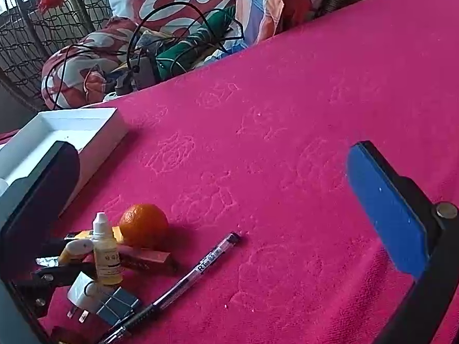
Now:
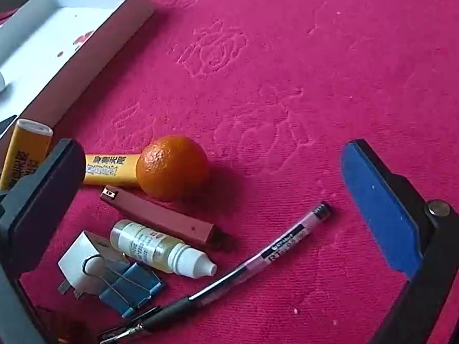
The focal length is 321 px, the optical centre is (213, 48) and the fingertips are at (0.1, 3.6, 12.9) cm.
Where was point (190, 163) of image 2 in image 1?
[156, 219]
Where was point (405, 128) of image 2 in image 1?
[300, 184]
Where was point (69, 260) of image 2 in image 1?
[75, 288]
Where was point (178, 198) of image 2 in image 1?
[149, 246]
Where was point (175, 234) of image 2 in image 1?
[143, 262]
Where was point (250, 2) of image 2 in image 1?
[198, 117]
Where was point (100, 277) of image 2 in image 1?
[96, 298]
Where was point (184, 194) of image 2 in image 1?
[152, 243]
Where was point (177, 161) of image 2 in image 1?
[147, 216]
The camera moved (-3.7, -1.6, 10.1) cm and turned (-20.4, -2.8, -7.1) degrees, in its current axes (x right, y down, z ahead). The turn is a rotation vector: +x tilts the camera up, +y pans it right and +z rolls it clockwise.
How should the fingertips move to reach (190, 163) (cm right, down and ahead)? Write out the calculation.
Match in image 1: (156, 219)
Lens distortion: too large to triangulate
Estimated depth ≈ 15.8 cm
Right of the camera ≈ -1.2 cm
Down from the camera ≈ 6.0 cm
From the fingertips = (right, down, depth) - fingertips = (-1.2, 6.0, 15.8) - (0.1, 3.6, 12.9) = (-1.3, 2.4, 2.9) cm
If I closed now, would that point be between the fingertips? no
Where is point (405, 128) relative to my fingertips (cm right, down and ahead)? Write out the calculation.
Match in image 1: (300, 184)
Lens distortion: too large to triangulate
Estimated depth ≈ 15.3 cm
Right of the camera ≈ 10.9 cm
Down from the camera ≈ 4.5 cm
From the fingertips = (right, down, depth) - fingertips = (10.9, 4.5, 15.3) - (0.1, 3.6, 12.9) = (10.8, 0.9, 2.4) cm
If I closed now, would that point be between the fingertips? no
